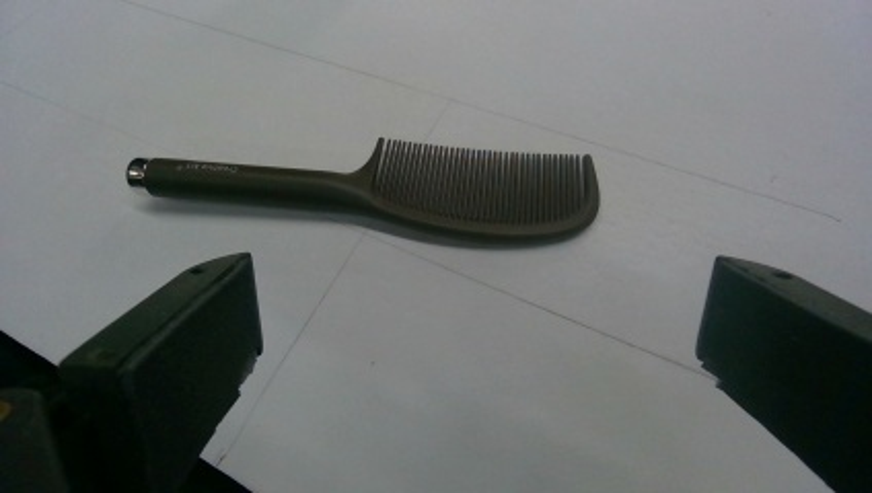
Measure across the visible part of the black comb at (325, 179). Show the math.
Physical size ≈ 22.0 cm
Edge pixels: (128, 164), (600, 202)
Size in pixels = √((600 − 128)² + (202 − 164)²) = 474 px
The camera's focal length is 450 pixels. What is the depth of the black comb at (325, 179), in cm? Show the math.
Depth = focal length × physical size ÷ size in pixels = 450 × 22.0 ÷ 474 = 20.9 cm
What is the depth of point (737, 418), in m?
0.160
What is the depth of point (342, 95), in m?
0.251
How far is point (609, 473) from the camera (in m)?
0.156
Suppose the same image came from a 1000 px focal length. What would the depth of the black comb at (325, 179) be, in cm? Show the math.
Depth = focal length × physical size ÷ size in pixels = 1000 × 22.0 ÷ 474 = 46.4 cm
